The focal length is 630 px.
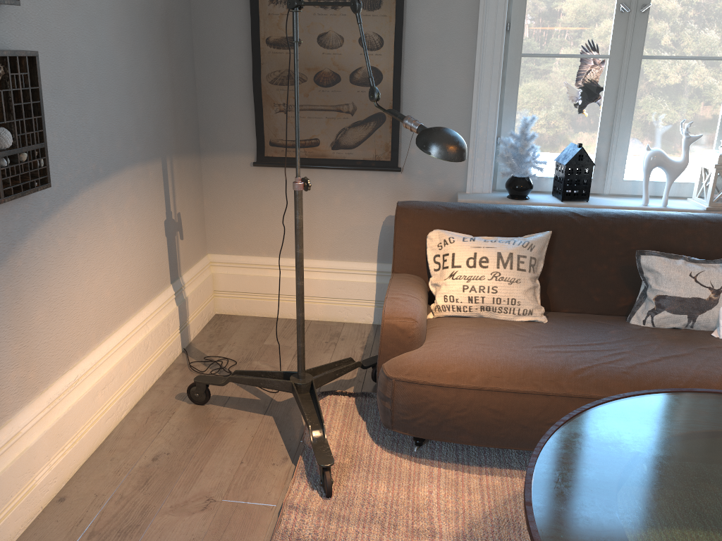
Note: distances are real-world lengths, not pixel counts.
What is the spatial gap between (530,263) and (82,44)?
1.89 meters

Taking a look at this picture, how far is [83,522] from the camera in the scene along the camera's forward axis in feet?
6.65

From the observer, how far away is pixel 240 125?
10.9 ft

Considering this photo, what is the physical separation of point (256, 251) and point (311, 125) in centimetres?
79

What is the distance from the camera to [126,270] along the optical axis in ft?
8.68

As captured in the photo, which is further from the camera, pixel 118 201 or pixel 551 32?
pixel 551 32

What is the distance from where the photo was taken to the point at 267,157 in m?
3.33

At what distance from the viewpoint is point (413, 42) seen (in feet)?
10.1

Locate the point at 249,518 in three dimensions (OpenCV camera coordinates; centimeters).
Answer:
(-37, 83, 206)

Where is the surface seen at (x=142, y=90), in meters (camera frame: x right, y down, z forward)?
(-0.94, -0.76, 2.69)

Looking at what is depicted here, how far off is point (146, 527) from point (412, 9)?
250 centimetres

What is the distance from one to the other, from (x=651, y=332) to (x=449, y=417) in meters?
0.91

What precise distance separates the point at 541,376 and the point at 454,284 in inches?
21.9

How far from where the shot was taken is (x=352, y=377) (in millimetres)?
2957

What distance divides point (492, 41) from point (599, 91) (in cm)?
59

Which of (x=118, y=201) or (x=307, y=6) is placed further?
(x=307, y=6)

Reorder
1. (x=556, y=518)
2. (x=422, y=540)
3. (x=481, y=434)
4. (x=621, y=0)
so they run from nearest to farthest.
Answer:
(x=556, y=518) → (x=422, y=540) → (x=481, y=434) → (x=621, y=0)

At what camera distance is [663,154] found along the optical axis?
2930 millimetres

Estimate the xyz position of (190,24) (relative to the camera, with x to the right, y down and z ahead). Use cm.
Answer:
(-86, -122, 316)

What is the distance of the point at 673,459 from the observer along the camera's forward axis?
1.60 m

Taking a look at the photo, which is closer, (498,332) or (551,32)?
(498,332)

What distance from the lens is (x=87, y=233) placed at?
7.64 ft

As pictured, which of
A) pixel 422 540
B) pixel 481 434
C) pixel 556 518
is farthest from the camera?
pixel 481 434
